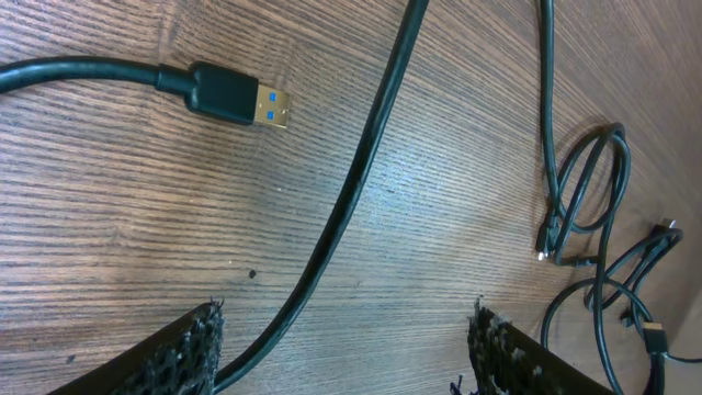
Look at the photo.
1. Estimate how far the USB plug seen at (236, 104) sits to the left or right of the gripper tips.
Left: 3.4 cm
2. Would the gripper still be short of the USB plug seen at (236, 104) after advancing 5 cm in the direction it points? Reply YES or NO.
NO
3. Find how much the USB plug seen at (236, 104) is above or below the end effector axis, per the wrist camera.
Up: 5.0 cm
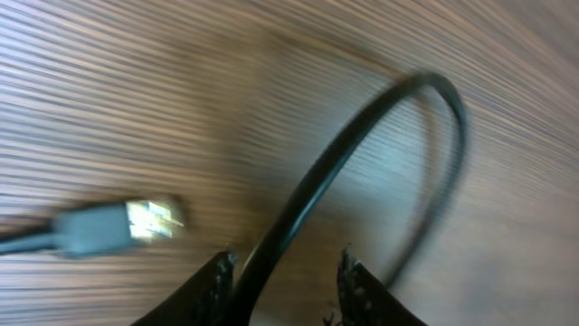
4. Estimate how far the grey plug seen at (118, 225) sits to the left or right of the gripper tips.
Left: 5.3 cm
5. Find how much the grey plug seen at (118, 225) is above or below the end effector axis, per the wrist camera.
Up: 1.4 cm
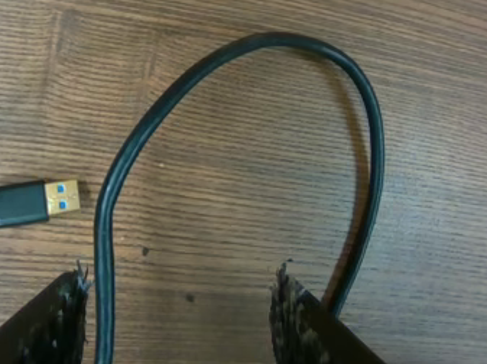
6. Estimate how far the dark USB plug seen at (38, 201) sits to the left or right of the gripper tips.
Left: 5.3 cm
